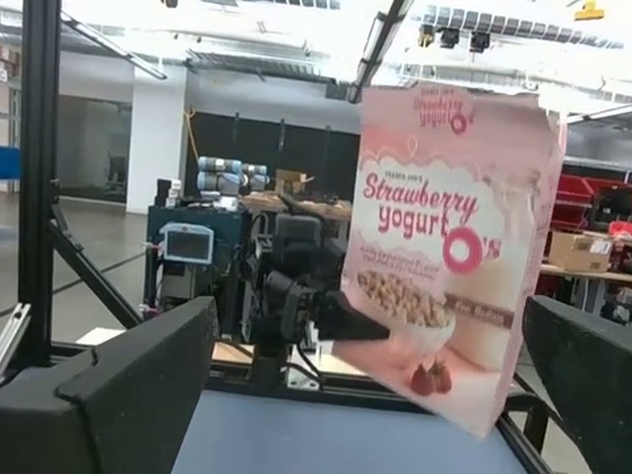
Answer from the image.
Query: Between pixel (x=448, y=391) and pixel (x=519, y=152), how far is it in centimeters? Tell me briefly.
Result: About 24 cm, straight-line.
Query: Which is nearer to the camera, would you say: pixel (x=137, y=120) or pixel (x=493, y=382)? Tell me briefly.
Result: Going with pixel (x=493, y=382).
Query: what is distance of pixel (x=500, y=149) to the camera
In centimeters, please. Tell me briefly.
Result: I'd say 33 cm.
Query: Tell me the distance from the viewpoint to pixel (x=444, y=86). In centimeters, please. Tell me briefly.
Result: Around 35 cm.
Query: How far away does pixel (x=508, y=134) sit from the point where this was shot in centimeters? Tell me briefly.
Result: It's about 32 cm away.
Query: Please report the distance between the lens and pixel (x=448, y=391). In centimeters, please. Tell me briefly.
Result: 41 cm, roughly.
